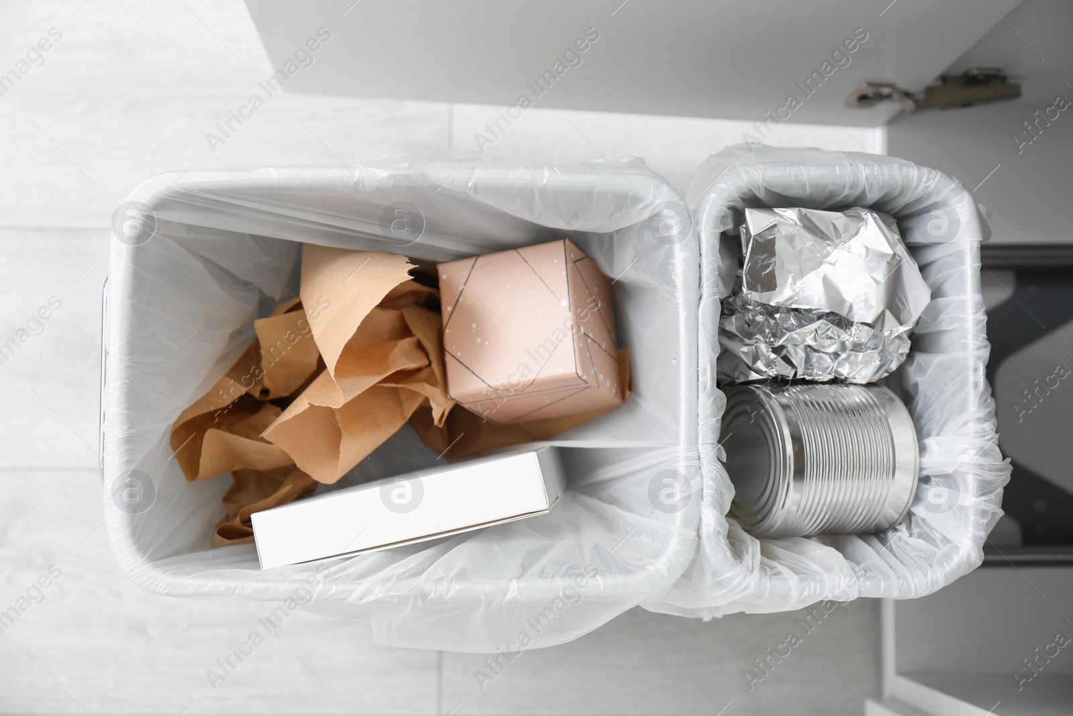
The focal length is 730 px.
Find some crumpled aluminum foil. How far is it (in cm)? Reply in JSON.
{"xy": [820, 297], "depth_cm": 42.9}
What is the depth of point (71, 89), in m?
0.633
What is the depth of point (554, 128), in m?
0.622
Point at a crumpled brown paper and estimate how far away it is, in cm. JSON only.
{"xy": [335, 390], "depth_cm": 46.2}
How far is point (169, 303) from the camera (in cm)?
43.9
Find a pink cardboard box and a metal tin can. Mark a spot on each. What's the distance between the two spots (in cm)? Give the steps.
Pink cardboard box: pixel (530, 334), depth ≈ 45.8 cm
Metal tin can: pixel (818, 458), depth ≈ 43.8 cm
Difference in the image plane ≈ 18.9 cm
Depth difference = 45.8 - 43.8 = 2.0 cm
Total distance = sqrt(difference in the image plane^2 + depth difference^2) = sqrt(18.9^2 + 2.0^2) = 19.0 cm
